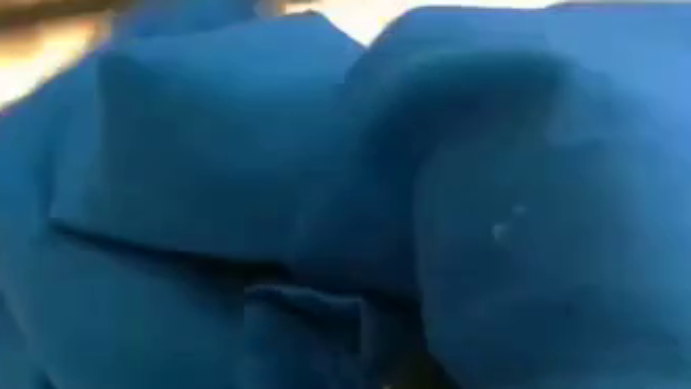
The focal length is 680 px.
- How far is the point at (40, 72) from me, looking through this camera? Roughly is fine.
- Approximately 49 centimetres.
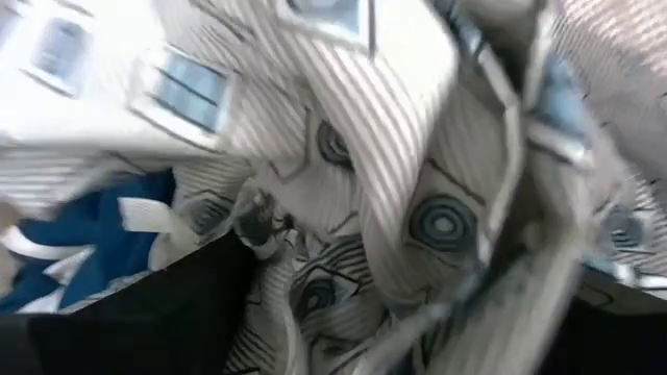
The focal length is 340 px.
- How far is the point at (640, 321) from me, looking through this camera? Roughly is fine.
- Approximately 5 centimetres.
